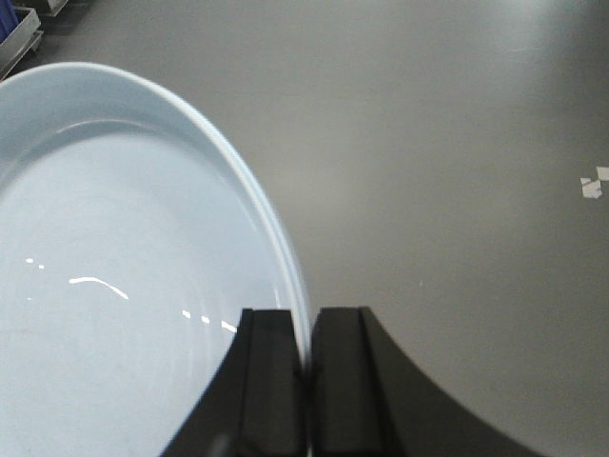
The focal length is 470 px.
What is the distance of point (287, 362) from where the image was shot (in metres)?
0.09

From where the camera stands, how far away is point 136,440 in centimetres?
14.5

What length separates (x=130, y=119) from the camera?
0.15 meters

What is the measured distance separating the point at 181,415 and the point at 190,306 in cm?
3.2

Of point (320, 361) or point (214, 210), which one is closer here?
point (320, 361)

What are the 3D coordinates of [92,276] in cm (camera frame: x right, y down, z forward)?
(-6.9, 2.1, 15.5)

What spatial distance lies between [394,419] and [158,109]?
0.11 m

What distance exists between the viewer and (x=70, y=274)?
0.519 feet

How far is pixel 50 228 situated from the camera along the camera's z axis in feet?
0.53

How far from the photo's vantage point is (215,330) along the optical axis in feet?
0.46

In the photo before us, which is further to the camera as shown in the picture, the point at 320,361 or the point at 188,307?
the point at 188,307

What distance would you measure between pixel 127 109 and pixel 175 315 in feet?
0.21

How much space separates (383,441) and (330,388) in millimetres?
13

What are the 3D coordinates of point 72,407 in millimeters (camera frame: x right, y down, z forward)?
(-75, 63, 154)

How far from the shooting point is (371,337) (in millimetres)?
97

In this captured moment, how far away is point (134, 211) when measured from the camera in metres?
0.15

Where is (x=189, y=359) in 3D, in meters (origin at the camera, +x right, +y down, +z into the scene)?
(-0.034, 0.044, 0.142)

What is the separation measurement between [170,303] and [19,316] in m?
0.06

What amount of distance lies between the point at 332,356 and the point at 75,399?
106 mm

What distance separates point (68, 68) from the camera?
144mm
